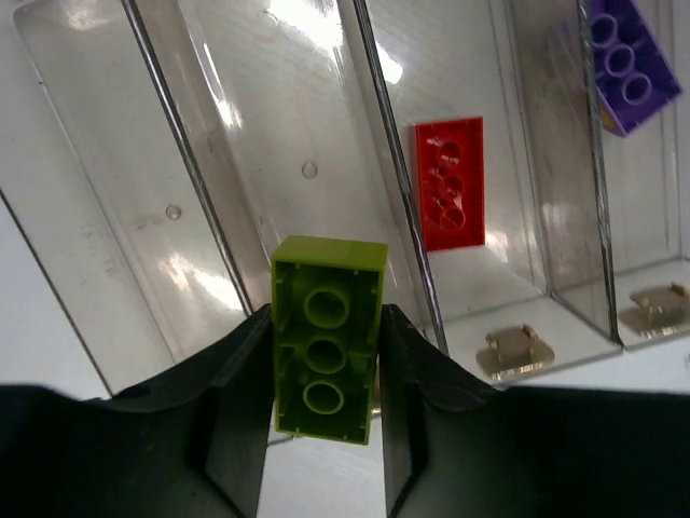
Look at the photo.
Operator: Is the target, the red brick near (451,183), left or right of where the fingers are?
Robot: right
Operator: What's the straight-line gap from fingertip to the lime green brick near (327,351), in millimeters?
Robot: about 18 mm
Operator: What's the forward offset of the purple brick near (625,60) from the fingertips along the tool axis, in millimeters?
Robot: about 112 mm
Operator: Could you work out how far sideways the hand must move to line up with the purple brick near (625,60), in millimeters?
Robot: right 136 mm
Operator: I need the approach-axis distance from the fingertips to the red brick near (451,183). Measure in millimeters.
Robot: about 80 mm
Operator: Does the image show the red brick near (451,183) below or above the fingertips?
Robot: above
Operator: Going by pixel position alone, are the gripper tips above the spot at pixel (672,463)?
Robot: yes
